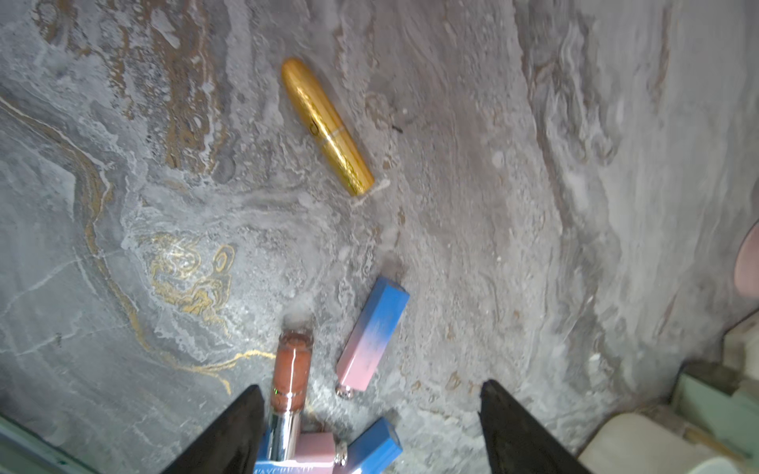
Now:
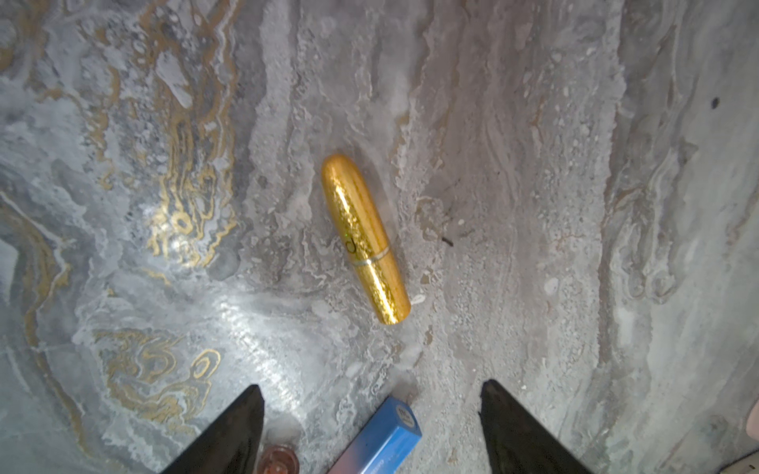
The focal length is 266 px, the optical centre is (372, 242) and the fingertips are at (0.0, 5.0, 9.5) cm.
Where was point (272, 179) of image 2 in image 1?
[248, 95]
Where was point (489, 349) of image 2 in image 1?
[457, 224]
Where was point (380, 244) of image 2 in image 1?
[335, 123]
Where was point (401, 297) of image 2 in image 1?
[362, 168]
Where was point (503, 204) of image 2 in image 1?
[436, 91]
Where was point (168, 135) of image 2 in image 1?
[166, 71]
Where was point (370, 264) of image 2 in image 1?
[331, 140]
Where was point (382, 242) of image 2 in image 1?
[337, 121]
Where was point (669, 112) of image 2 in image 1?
out of view
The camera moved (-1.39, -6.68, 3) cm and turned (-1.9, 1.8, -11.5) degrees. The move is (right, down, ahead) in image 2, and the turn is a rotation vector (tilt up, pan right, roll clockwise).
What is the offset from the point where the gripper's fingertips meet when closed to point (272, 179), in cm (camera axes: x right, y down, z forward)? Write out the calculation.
In image 1: (248, 95)
Lens distortion: small
Without the rotation = (248, 95) rotated by (1.9, -1.8, 11.5) degrees = (269, 58)
Disparity in y = 58 - 179 = -121 px
Pixels from centre = 58 - 242 = -184 px
Depth = (focal length * move down - pixels from centre * move ahead) / disparity = (266 * (-6.68) - (-184) * 3) / (-121) = (-1776.88 - (-552)) / (-121) = -1224.88 / (-121) = 10.1 cm
Right of the camera = (x - centre x) * depth / focal length = (272 - 372) * 10.1 / 266 = -3.8 cm
Down from the camera = (y - centre y) * depth / focal length = (179 - 242) * 10.1 / 266 = -2.4 cm
Offset = (right, down, depth) - fingertips = (-3.8, -2.4, 10.1) - (0.0, 5.0, 9.5) = (-3.8, -7.4, 0.6) cm
Would closing now pinch that exact spot? no
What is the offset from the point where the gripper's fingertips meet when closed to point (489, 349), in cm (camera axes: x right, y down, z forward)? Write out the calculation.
In image 1: (457, 224)
Lens distortion: small
Without the rotation = (457, 224) rotated by (1.9, -1.8, 11.5) degrees = (451, 232)
Disparity in y = 232 - 349 = -117 px
Pixels from centre = 232 - 242 = -10 px
Depth = (focal length * move down - pixels from centre * move ahead) / disparity = (266 * (-6.68) - (-10) * 3) / (-117) = (-1776.88 - (-30)) / (-117) = -1746.88 / (-117) = 14.9 cm
Right of the camera ≈ 6.6 cm
Down from the camera ≈ 5.6 cm
Offset = (right, down, depth) - fingertips = (6.6, 5.6, 14.9) - (0.0, 5.0, 9.5) = (6.6, 0.6, 5.4) cm
Would closing now pinch that exact spot? no
